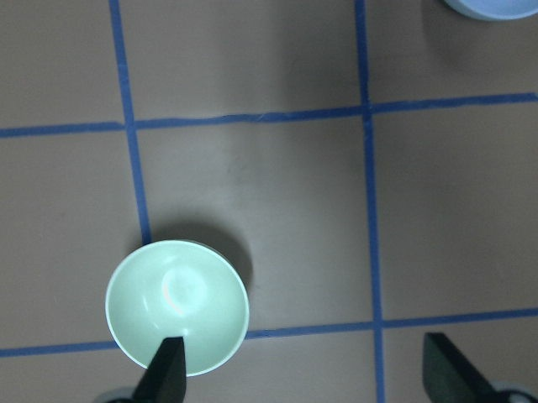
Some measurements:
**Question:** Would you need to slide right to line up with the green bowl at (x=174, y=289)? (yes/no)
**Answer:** no

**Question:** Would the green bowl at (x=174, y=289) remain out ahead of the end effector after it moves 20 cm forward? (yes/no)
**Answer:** yes

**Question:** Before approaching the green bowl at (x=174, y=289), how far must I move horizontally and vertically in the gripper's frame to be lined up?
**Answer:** left 11.7 cm, down 6.3 cm

